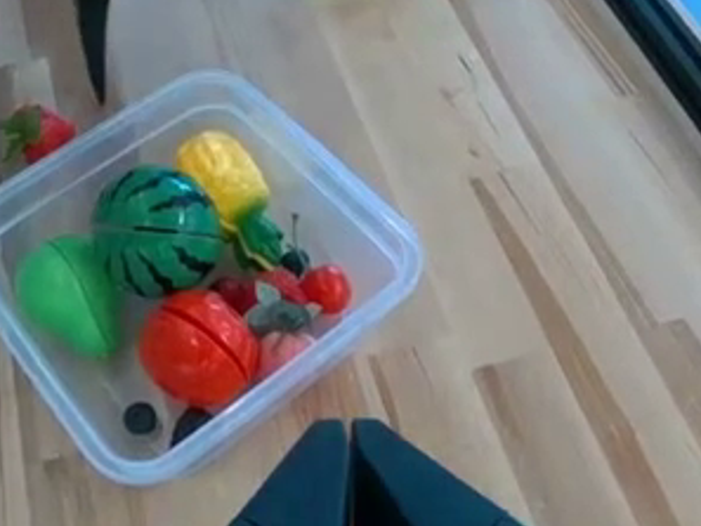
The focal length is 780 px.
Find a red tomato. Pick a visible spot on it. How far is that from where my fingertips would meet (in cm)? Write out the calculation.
Where the fingertips would meet: at (353, 454), depth: about 10.9 cm
Red tomato: at (201, 352), depth: about 34.6 cm
Forward = object depth - fingertip depth = 34.6 - 10.9 = 23.7 cm
Right of the fingertips: about -4.4 cm
Down from the fingertips: about -0.5 cm
Straight-line distance = sqrt(forward^2 + right^2 + down^2) = sqrt(23.7^2 + (-4.4)^2 + (-0.5)^2) = 24.1 cm
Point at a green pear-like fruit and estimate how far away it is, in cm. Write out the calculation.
Location: (64, 291)
Edge pixels: (40, 245), (101, 357)
Span in the image = sqrt((101 - 40)^2 + (357 - 245)^2) = 128 px
Real span: about 6.3 cm
Distance = focal length * real span / span in the image = 780 * 6.3 / 128 = 38.4 cm
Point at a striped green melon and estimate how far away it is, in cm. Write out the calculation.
Location: (159, 239)
Edge pixels: (137, 169), (174, 291)
Span in the image = sqrt((174 - 137)^2 + (291 - 169)^2) = 127 px
Real span: about 6.2 cm
Distance = focal length * real span / span in the image = 780 * 6.2 / 127 = 38.1 cm
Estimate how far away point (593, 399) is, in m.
0.373
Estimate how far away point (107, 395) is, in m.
0.386
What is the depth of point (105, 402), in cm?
38.4
